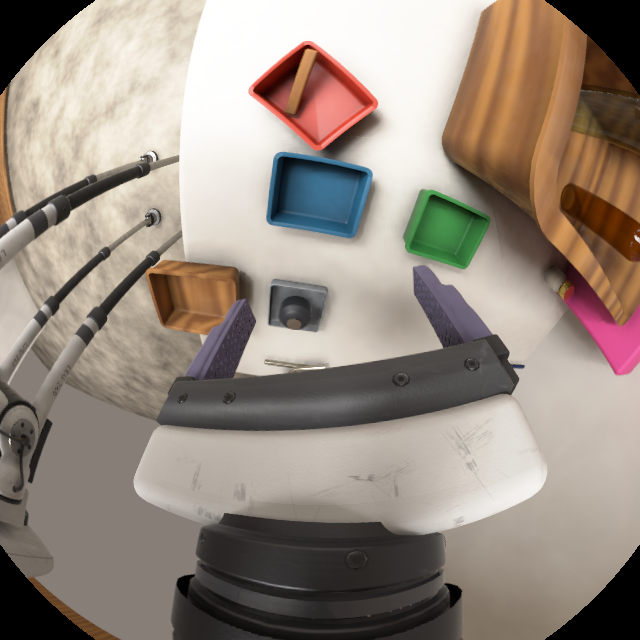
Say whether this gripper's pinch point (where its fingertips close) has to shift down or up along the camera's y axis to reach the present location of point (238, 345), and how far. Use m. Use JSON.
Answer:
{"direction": "down", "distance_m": 0.031}

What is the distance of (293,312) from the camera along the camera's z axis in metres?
0.349

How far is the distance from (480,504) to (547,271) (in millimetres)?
542

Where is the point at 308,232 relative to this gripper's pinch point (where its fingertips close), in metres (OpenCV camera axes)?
(-0.022, -0.104, 0.157)

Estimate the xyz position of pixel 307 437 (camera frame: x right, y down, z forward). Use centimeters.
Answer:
(-0.3, 2.7, 5.0)

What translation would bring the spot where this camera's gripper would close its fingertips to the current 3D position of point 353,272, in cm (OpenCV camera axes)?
(4.5, -5.6, 20.1)

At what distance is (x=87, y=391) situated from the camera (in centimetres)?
271.5

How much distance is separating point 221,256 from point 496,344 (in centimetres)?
35.5

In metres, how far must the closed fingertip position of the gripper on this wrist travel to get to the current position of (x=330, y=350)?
0.336

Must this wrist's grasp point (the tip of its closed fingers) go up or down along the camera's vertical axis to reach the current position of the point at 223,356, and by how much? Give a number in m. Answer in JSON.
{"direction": "down", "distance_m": 0.035}

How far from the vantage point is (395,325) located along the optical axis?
0.429 metres

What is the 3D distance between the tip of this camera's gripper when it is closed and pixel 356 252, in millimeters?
201

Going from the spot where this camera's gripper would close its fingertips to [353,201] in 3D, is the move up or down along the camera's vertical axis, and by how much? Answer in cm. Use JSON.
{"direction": "up", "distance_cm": 13.5}

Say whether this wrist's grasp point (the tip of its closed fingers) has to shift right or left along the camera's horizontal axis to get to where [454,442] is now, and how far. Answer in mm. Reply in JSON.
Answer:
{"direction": "right", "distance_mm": 22}

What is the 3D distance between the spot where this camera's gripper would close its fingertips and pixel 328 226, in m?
0.163

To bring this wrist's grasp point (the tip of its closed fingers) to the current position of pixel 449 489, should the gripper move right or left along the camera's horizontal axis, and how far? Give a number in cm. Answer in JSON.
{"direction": "right", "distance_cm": 1.8}

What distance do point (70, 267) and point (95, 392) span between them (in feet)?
9.969

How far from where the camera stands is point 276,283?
349 mm

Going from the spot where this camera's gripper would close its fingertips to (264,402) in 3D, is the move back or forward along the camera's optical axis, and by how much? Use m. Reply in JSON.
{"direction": "back", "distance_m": 0.090}

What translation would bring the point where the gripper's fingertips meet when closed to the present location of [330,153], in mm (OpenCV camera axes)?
(7, -184, 82)
